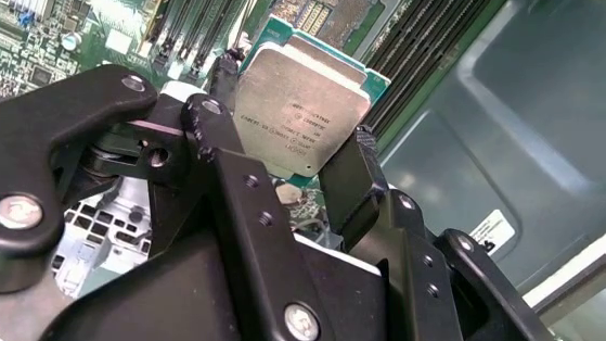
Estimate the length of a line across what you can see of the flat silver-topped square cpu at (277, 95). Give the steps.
Physical span ≈ 4.4 cm
Edges: (239, 73), (349, 136)
Apparent span = √((349 - 239)² + (136 - 73)²) = 127 px
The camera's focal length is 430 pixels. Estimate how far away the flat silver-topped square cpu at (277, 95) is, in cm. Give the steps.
Distance = focal length × physical span / apparent span = 430 × 4.4 / 127 = 14.9 cm
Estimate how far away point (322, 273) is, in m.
0.086
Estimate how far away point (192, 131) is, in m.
0.106
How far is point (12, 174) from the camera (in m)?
0.067
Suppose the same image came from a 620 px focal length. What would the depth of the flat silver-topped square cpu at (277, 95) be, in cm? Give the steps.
Distance = focal length × physical span / apparent span = 620 × 4.4 / 127 = 21.5 cm
